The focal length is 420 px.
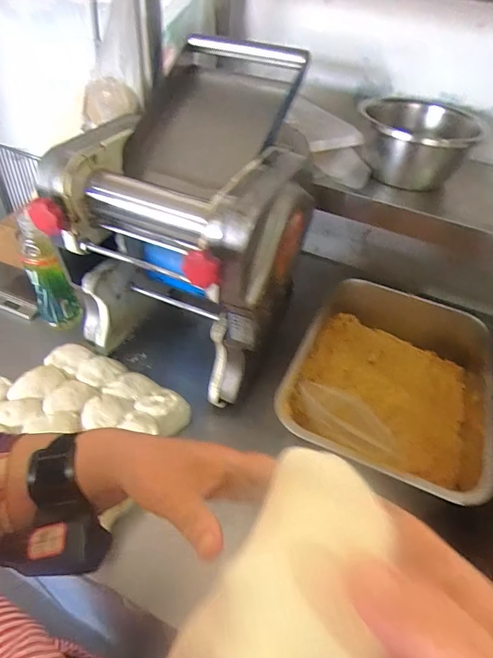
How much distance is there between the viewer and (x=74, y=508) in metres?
0.31

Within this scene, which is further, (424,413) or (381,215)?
(381,215)

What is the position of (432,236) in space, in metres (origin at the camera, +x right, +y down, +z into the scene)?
(0.324, -0.162, 0.725)

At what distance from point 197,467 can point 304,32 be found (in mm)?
863

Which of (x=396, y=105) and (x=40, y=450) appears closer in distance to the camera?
(x=40, y=450)

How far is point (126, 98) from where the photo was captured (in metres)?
0.59

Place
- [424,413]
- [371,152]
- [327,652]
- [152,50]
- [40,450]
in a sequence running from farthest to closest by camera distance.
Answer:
1. [152,50]
2. [371,152]
3. [424,413]
4. [40,450]
5. [327,652]

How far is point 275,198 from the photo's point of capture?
0.47 meters

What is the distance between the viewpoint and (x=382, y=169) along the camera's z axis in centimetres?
65.4

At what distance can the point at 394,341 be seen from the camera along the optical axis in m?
0.73

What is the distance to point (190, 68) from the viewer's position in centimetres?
64.7

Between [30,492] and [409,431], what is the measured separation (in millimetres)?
473

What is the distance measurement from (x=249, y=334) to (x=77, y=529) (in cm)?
29.6

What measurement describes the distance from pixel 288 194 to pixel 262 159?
80 millimetres

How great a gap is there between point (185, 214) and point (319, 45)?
62.1cm

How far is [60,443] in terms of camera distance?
0.32 meters

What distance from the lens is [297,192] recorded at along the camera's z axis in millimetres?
501

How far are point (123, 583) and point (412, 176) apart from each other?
71.5cm

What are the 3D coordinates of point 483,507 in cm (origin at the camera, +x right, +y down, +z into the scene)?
(25.6, 19.2, 44.8)

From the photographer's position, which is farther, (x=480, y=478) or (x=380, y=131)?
(x=380, y=131)

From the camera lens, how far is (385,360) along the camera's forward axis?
2.205 ft

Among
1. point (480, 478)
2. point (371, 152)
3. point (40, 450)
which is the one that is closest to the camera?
point (40, 450)

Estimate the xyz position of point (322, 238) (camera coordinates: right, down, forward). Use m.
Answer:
(0.189, -0.224, 1.029)
